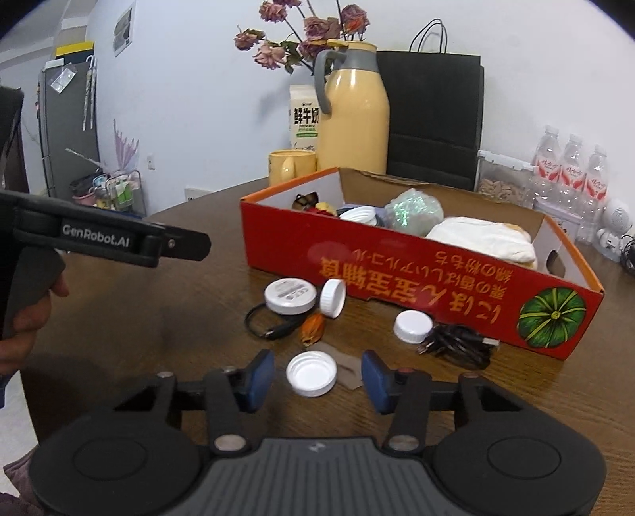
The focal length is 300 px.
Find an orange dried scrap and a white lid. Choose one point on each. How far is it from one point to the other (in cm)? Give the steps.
Orange dried scrap: pixel (312, 330), depth ≈ 20.6 cm
White lid: pixel (312, 371), depth ≈ 17.0 cm
Gap in the image plane ≈ 2.0 cm
Depth gap = 20.6 - 17.0 = 3.6 cm
Total distance = √(gap in the image plane² + depth gap²) = √(2.0² + 3.6²) = 4.1 cm
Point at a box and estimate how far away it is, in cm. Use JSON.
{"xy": [541, 310], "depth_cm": 17.4}
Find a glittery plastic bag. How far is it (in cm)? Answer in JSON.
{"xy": [415, 212], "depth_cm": 27.3}
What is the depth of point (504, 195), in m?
0.459
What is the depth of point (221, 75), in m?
0.857
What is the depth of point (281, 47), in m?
0.500
